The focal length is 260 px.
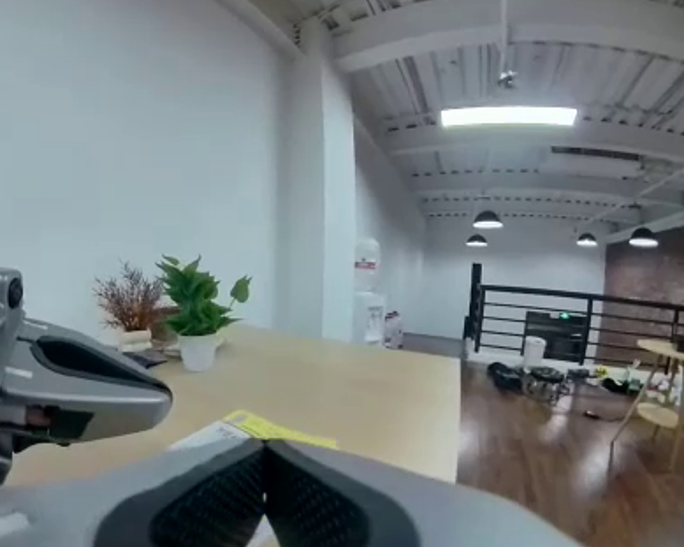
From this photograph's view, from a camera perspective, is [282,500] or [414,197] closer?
[282,500]

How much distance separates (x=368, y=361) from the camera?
76.8 centimetres

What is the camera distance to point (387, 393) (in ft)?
1.805

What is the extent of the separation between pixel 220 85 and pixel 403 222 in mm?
4187

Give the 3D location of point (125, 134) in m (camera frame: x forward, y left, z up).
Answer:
(0.721, 0.750, 0.552)

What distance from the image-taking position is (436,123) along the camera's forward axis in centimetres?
345.7

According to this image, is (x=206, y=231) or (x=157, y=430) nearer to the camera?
(x=157, y=430)

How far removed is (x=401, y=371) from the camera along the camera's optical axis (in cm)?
69.8

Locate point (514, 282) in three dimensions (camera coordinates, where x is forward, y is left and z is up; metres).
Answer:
(5.379, -3.614, -0.104)

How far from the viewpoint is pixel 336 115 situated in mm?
1834

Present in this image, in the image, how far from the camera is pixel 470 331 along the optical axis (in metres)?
4.083

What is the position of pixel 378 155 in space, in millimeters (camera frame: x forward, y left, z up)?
(3732, -559, 1651)

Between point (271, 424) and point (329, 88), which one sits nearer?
point (271, 424)

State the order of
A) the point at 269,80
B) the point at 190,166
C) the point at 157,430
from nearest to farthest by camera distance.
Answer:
the point at 157,430
the point at 190,166
the point at 269,80

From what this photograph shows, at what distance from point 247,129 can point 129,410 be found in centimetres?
157.7

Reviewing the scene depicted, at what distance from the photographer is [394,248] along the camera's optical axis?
175.20 inches

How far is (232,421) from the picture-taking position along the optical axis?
35.7cm

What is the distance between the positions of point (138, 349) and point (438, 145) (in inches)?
156.40

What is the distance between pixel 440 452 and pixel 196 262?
62.9cm

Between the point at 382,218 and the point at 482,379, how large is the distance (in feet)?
7.791

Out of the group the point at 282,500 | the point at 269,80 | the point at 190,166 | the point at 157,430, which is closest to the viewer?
the point at 282,500

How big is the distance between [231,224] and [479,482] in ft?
6.166

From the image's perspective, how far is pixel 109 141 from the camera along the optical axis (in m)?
0.667
